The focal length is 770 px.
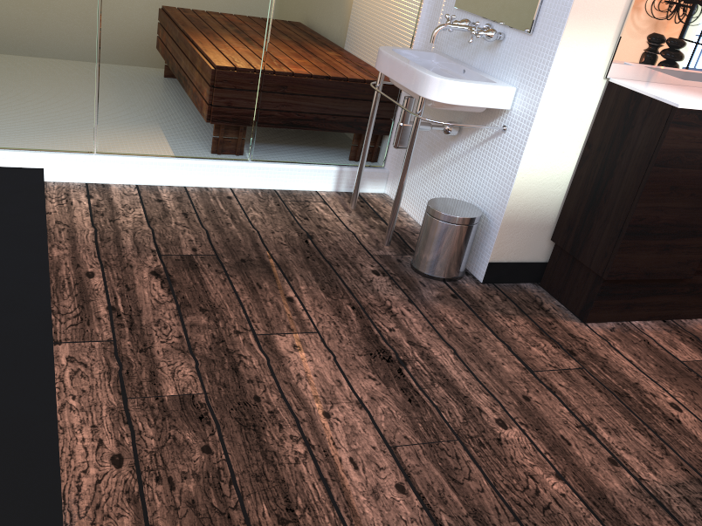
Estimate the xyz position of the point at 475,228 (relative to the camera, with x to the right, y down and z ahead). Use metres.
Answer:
(0.48, -0.13, 2.99)

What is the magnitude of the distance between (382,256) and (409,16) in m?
1.16

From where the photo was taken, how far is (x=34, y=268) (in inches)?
37.4

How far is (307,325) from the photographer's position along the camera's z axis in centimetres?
254

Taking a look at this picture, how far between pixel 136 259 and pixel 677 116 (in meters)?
1.90

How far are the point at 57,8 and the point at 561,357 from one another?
2.32 m

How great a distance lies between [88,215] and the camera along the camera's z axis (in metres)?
3.06

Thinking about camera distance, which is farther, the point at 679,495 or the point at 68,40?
the point at 68,40

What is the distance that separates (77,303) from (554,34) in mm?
1831

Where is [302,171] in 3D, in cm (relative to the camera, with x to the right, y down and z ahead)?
(-23, -44, 371)

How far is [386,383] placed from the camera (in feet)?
7.56

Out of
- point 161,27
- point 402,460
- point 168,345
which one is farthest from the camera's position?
point 161,27

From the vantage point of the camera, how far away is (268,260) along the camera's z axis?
2958 millimetres

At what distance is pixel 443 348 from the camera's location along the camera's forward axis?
2.56m

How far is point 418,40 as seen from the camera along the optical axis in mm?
3597

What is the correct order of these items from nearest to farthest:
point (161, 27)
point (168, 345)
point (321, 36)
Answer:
point (168, 345) → point (161, 27) → point (321, 36)

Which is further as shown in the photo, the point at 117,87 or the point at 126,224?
the point at 117,87

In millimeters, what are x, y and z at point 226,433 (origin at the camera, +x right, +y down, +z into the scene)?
(-319, 436, 1970)

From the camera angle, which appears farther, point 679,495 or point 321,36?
point 321,36

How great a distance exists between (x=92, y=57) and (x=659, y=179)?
223 cm

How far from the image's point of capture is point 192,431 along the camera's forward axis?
6.41 ft

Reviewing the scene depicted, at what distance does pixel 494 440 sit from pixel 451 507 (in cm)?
33

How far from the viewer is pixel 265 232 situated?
10.5 ft
